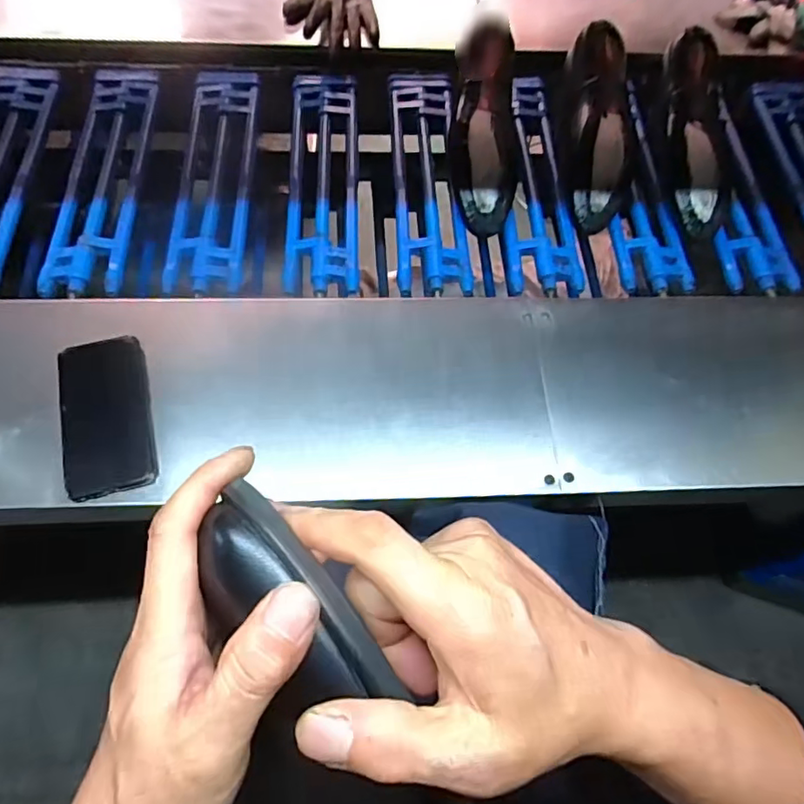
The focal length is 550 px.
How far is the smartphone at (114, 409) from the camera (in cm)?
53.8
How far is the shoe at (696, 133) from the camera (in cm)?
81.8
